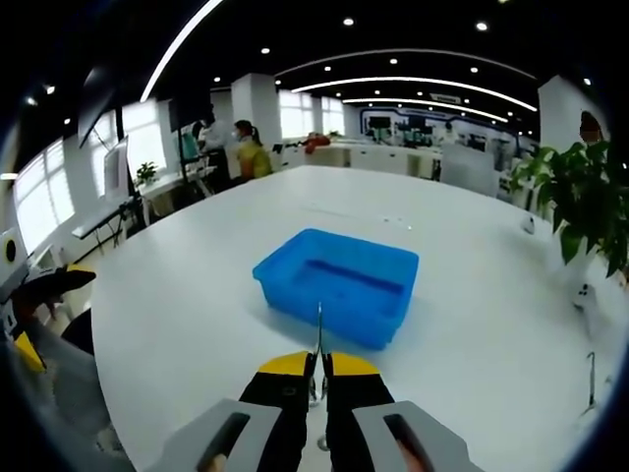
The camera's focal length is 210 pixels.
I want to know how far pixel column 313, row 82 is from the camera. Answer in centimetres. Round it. approx. 404 cm
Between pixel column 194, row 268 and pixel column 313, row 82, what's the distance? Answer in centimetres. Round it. approx. 574 cm
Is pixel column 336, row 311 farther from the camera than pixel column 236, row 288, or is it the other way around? pixel column 236, row 288
